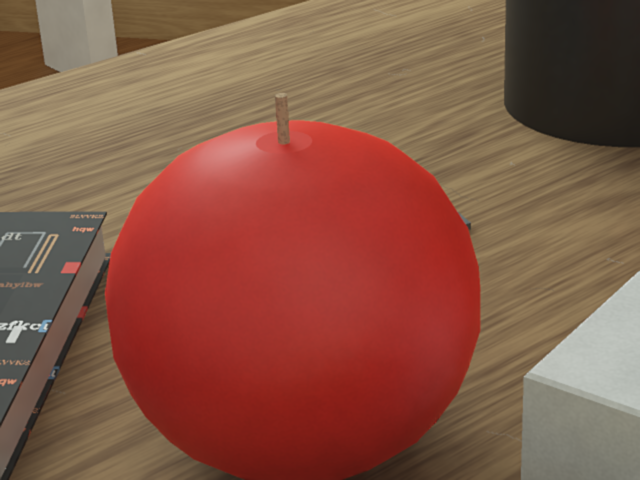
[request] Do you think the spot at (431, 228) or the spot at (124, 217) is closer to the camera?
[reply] the spot at (431, 228)
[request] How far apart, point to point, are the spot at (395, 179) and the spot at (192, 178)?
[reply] 4.1 centimeters
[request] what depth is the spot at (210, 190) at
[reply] 26.2 centimeters
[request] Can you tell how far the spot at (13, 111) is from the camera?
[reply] 49.8 centimeters
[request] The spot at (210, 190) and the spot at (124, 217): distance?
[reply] 15.7 centimeters
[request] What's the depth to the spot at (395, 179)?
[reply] 26.8 centimeters
